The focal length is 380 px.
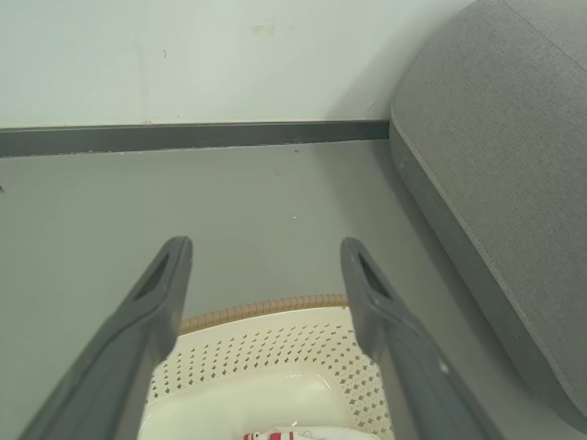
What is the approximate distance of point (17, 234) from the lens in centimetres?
44.2

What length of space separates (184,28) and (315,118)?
0.278m

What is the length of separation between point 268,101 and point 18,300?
0.443 metres

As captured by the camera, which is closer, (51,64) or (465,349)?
(51,64)

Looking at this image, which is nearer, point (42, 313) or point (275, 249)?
point (42, 313)

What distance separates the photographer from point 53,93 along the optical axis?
45.8 cm

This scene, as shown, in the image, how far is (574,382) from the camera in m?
0.406

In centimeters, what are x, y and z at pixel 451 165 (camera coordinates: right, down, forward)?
(21.5, -7.4, 52.9)

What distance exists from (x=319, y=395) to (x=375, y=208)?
1.111ft

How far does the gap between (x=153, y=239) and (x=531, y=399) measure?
1.875 feet

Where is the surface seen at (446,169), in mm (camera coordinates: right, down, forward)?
(211, -69, 536)

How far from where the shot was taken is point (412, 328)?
3.66 inches

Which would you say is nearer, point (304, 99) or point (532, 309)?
point (532, 309)

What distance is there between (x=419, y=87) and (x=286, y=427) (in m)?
0.496

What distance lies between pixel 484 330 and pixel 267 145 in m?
0.457

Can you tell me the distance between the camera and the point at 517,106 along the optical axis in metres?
0.449

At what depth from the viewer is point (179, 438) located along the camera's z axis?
36.4 centimetres

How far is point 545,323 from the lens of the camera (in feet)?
1.412

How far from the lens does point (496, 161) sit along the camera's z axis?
18.61 inches

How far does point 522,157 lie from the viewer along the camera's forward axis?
0.446 metres

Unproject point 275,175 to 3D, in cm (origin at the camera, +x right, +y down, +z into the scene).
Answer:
(-3.0, -7.5, 63.8)
